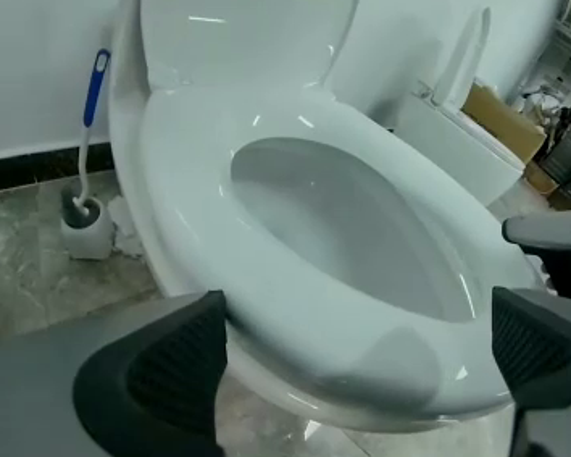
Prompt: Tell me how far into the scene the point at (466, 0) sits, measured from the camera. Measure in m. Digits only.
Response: 0.696

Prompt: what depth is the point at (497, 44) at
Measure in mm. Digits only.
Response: 1166

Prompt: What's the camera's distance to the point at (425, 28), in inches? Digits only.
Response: 31.2

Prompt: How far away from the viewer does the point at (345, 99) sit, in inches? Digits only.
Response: 39.1

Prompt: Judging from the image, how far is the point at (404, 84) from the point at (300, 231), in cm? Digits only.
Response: 120.7

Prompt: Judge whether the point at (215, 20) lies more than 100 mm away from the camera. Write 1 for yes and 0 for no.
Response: 1

